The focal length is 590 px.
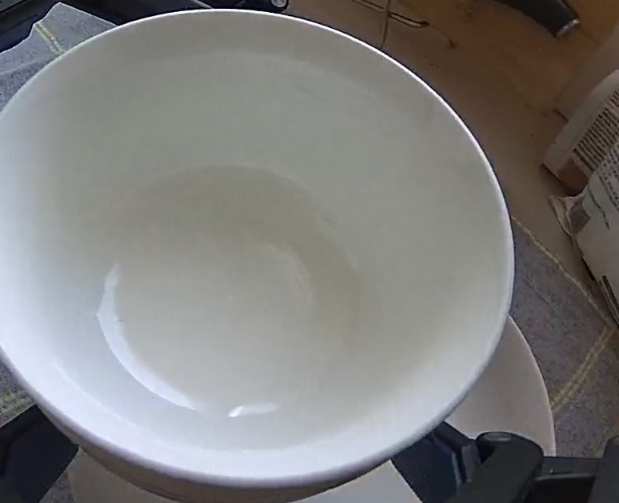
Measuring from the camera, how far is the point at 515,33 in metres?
0.322

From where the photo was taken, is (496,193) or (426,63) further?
(426,63)

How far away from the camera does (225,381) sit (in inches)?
5.10

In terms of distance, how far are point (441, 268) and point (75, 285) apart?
79 mm

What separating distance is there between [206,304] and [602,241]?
0.873 feet

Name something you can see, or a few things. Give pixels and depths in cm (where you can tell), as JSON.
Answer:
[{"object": "plate", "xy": [520, 411]}, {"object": "top bowl", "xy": [240, 227], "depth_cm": 14.5}]

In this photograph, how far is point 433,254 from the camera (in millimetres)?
128

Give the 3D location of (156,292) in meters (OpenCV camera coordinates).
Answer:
(-0.035, 0.009, 0.134)

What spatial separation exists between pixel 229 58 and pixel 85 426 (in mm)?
90

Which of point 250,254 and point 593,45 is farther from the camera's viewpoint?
point 593,45

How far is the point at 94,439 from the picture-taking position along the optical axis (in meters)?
0.081

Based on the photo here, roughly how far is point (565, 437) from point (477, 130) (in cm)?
21.0

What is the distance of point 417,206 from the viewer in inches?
5.24

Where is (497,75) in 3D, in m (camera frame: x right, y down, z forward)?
(0.118, -0.108, 0.345)

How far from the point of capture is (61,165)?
0.387 feet

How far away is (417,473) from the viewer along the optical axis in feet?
0.368

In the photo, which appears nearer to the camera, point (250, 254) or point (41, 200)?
point (41, 200)

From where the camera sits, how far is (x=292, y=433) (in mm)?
119
